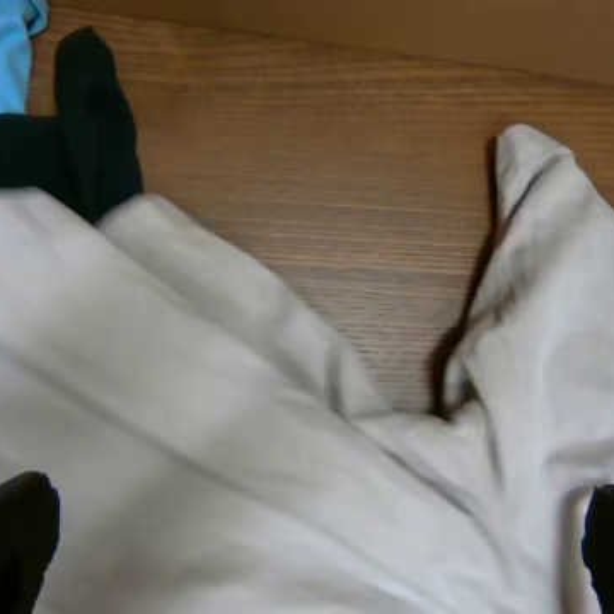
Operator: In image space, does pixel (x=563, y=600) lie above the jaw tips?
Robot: No
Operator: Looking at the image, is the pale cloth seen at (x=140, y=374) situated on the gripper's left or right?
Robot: Left
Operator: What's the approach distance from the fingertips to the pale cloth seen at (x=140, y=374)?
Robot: 0.192 meters
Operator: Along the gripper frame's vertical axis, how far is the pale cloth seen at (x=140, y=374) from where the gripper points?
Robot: Down by 0.097 meters
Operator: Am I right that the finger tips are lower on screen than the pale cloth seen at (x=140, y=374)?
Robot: Yes
